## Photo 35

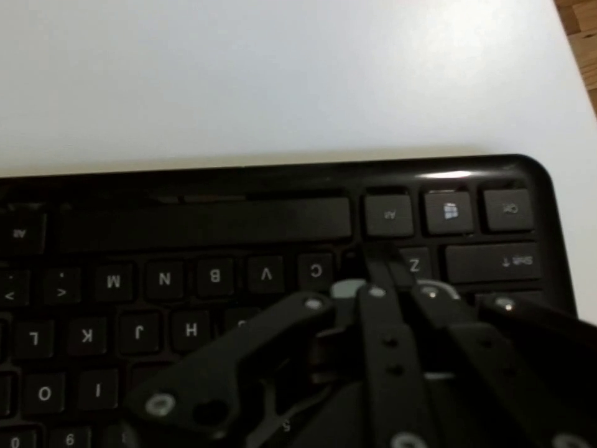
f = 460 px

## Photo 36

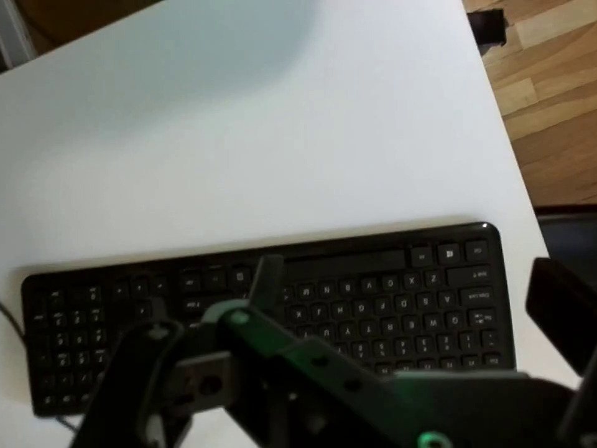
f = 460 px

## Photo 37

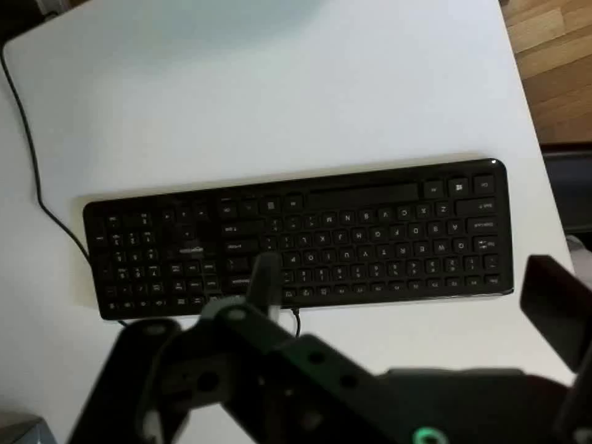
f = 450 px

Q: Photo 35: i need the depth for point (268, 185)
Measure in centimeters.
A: It's about 18.0 centimeters away.
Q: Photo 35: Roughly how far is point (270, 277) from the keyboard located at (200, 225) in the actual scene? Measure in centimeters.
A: roughly 3.4 centimeters
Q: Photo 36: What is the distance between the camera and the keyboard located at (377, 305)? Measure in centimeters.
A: Close to 40.1 centimeters.
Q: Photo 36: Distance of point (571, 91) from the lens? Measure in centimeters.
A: Roughly 104.5 centimeters from the viewpoint.
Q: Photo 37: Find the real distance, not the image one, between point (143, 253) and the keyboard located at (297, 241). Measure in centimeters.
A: It's about 17.6 centimeters.
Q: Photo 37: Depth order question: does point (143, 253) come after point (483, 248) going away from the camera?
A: yes
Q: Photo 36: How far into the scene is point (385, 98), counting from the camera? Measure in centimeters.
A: I'd estimate 40.8 centimeters.
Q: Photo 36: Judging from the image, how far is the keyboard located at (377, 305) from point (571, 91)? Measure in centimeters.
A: Estimated: 94.1 centimeters.
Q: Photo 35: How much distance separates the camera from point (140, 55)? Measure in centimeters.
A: 20.0 centimeters or so.
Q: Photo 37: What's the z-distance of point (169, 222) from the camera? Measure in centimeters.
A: The camera is 49.5 centimeters from point (169, 222).
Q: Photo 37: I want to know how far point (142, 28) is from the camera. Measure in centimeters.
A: About 46.9 centimeters from the camera.
